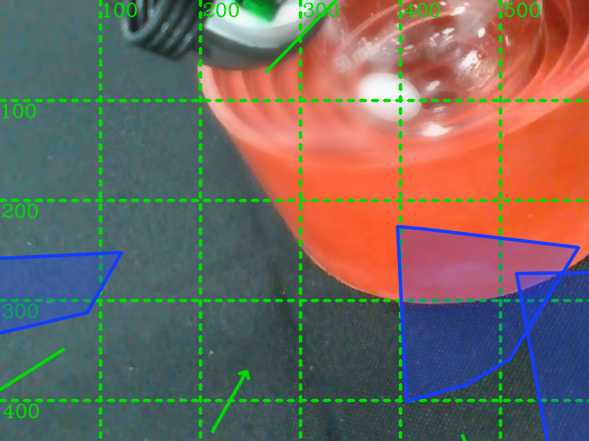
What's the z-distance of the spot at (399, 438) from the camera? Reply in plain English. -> From the lens, the spot at (399, 438) is about 13.9 cm away.
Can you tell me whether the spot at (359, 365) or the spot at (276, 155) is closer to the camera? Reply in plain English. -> Comparing how far the spot at (359, 365) and the spot at (276, 155) are from the camera, the nearer is the spot at (276, 155).
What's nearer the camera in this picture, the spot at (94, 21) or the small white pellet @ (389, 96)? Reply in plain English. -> Depth-wise, of the spot at (94, 21) and the small white pellet @ (389, 96), the nearer is the small white pellet @ (389, 96).
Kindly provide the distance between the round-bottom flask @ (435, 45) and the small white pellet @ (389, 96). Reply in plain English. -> The segment joining the round-bottom flask @ (435, 45) and the small white pellet @ (389, 96) has a length of 1.4 cm.
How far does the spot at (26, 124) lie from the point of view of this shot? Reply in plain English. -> The estimated depth of the spot at (26, 124) from the camera is 24.2 cm.
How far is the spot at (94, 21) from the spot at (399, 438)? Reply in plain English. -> The actual distance between the spot at (94, 21) and the spot at (399, 438) is close to 20.3 cm.
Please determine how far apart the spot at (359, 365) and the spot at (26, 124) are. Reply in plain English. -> The estimated distance from the spot at (26, 124) to the spot at (359, 365) is 15.7 cm.
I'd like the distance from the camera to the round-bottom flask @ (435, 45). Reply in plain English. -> The distance between the lens and the round-bottom flask @ (435, 45) is 13.8 cm.
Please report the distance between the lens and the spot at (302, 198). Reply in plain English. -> The distance from the camera to the spot at (302, 198) is 13.3 cm.
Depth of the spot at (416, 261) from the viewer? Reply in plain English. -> In this image, the depth of the spot at (416, 261) is roughly 13.6 cm.
